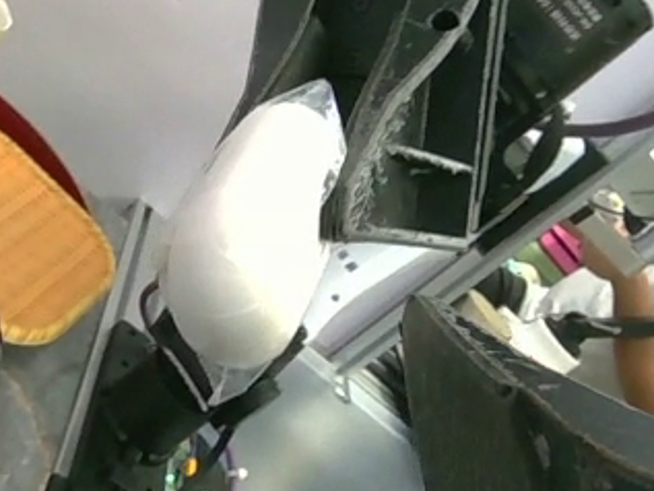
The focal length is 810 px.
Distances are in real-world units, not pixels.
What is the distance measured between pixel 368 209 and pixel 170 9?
0.591m

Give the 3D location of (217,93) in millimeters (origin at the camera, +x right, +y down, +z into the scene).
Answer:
(-106, -147, 773)

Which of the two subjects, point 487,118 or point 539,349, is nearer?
point 487,118

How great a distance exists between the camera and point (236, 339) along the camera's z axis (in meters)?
0.152

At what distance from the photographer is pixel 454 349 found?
0.123 m

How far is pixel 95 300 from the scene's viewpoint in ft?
1.935

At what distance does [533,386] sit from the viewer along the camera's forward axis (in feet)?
0.353

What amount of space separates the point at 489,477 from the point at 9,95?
0.741 meters

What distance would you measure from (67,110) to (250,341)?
26.49 inches

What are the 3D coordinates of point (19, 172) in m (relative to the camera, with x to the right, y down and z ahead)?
(-0.251, -0.060, 0.633)

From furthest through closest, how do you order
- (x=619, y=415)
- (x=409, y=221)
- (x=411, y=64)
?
1. (x=409, y=221)
2. (x=411, y=64)
3. (x=619, y=415)

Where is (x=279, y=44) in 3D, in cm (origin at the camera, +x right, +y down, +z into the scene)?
(-1.4, -5.7, 22.8)

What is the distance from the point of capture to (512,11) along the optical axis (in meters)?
0.314

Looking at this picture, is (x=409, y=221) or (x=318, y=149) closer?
(x=318, y=149)

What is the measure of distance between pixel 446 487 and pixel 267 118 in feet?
0.276

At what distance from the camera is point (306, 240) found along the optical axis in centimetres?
15.8

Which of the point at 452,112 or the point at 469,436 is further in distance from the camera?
the point at 452,112

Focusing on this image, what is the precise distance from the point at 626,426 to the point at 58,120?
74.7cm

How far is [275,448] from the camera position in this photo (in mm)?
720

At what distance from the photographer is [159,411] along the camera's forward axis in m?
0.532

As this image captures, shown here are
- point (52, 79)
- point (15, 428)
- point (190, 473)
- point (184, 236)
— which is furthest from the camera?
point (52, 79)

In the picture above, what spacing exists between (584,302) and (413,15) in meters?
1.409

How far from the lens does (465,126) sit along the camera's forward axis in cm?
24.4
